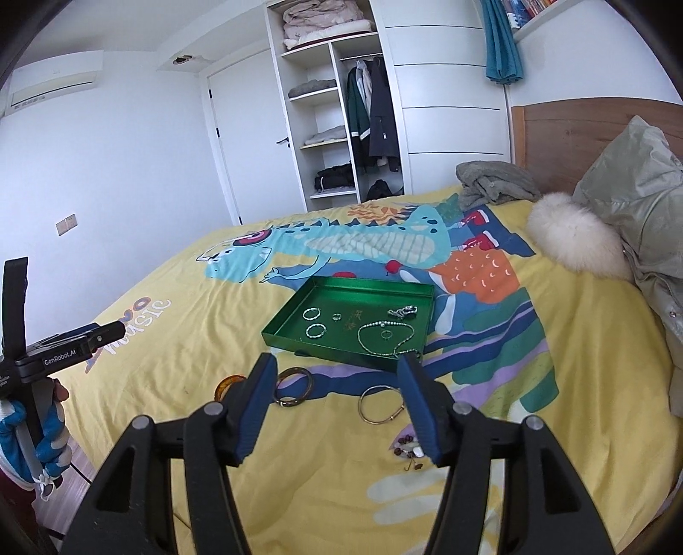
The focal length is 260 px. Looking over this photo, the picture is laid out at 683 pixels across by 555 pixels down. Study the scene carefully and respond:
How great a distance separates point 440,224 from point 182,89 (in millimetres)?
2721

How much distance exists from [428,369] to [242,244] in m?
0.95

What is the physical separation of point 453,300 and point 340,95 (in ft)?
5.19

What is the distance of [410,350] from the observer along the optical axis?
426 mm

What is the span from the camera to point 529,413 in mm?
239

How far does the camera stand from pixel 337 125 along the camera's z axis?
1917mm

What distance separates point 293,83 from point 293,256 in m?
1.54

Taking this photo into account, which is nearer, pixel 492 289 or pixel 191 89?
pixel 492 289

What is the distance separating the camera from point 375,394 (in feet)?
1.24

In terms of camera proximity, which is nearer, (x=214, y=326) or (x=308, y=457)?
(x=308, y=457)

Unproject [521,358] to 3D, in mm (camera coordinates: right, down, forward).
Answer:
(277, 107, 315)

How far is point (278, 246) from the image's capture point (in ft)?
3.13

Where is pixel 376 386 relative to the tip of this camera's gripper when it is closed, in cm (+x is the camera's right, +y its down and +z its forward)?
(6.0, 11.8, 25.8)

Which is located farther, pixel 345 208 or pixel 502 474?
pixel 345 208

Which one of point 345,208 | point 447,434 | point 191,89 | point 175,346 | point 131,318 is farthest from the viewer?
point 191,89

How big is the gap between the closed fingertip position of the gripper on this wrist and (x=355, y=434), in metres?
0.26

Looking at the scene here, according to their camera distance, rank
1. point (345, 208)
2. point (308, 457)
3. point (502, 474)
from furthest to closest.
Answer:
point (345, 208), point (308, 457), point (502, 474)

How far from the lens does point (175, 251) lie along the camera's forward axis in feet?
6.57

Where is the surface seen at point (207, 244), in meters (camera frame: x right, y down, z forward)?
(-0.685, -0.227, 1.245)

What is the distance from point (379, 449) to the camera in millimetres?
294

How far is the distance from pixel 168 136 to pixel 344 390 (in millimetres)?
2557

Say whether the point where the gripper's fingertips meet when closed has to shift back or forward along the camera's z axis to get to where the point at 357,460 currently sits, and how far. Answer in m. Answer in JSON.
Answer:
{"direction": "forward", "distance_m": 0.157}

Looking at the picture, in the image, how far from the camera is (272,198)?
8.043ft

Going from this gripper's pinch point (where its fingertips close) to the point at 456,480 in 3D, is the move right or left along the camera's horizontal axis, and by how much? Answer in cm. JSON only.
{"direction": "right", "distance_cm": 2.8}

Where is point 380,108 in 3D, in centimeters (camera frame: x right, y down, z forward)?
(26.6, -113.2, 135.7)

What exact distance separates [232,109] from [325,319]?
8.376ft

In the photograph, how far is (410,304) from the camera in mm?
537
